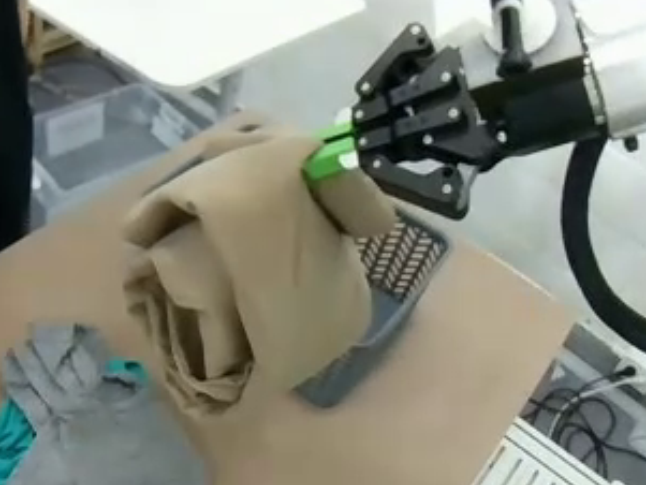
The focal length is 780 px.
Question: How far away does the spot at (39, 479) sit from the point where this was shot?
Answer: roughly 25.2 inches

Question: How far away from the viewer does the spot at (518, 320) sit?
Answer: roughly 39.9 inches

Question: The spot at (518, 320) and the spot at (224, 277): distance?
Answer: roughly 25.4 inches

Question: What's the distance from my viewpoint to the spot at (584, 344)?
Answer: roughly 86.8 inches

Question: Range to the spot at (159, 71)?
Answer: roughly 48.0 inches

